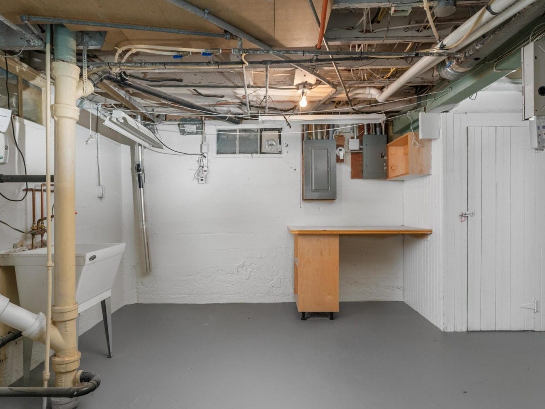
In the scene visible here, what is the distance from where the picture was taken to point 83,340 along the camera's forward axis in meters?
2.54

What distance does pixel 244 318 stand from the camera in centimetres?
307

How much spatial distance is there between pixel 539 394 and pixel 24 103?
3.67m

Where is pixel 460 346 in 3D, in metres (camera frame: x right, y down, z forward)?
(1.44, 1.09, 2.43)

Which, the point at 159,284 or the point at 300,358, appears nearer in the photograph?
the point at 300,358

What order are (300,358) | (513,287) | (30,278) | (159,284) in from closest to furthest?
1. (30,278)
2. (300,358)
3. (513,287)
4. (159,284)

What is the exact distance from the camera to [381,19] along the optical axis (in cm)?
192

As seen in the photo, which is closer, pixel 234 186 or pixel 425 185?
pixel 425 185

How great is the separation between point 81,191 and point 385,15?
2662 millimetres

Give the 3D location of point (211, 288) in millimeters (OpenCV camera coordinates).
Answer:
(-698, 964, 3600)

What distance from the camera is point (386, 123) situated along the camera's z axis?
12.2 ft

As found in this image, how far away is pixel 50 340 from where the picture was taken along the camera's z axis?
1.62m

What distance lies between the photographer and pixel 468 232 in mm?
2745

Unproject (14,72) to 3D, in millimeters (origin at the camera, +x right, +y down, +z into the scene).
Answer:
(-1633, -832, 1988)

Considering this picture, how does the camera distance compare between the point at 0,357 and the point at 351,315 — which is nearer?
the point at 0,357

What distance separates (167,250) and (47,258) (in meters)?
1.96

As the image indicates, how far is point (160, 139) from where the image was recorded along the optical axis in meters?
3.63

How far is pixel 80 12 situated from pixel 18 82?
89 cm

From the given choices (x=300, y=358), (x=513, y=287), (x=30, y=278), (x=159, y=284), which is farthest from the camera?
(x=159, y=284)

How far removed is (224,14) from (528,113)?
5.11ft

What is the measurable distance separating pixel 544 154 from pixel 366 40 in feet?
6.45

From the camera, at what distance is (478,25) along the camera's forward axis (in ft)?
5.07

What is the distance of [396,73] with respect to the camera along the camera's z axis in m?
2.65
